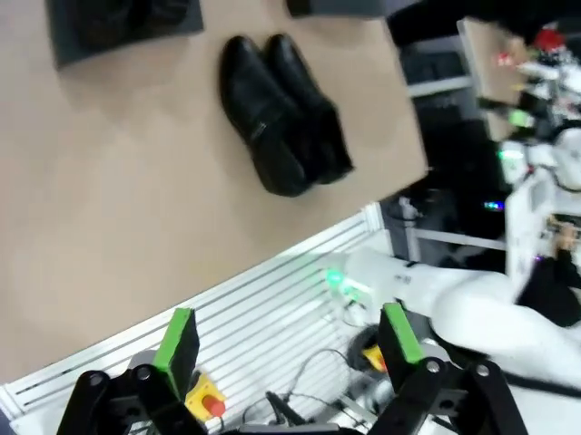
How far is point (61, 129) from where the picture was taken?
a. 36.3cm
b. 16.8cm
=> a
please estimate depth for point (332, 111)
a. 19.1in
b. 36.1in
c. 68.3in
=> a
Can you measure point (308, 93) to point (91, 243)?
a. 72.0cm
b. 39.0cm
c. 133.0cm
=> b
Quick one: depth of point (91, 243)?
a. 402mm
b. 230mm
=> a
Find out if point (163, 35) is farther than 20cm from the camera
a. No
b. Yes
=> b
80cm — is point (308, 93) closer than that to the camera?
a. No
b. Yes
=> b
